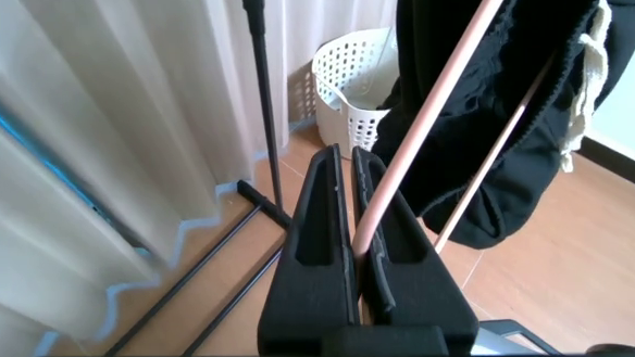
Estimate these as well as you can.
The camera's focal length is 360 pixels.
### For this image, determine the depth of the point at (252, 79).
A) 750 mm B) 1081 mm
B) 1081 mm

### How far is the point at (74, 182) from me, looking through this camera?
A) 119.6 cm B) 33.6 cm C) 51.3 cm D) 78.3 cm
D) 78.3 cm

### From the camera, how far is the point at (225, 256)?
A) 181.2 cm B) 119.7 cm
B) 119.7 cm

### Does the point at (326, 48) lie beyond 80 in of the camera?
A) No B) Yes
A) No

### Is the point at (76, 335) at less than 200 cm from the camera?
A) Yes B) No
A) Yes

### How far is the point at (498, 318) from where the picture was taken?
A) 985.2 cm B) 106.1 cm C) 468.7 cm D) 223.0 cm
B) 106.1 cm

